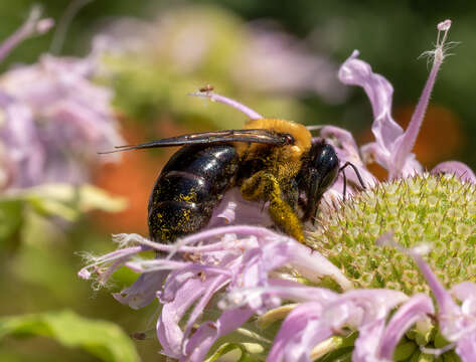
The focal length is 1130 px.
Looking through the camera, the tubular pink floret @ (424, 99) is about 12 cm away.
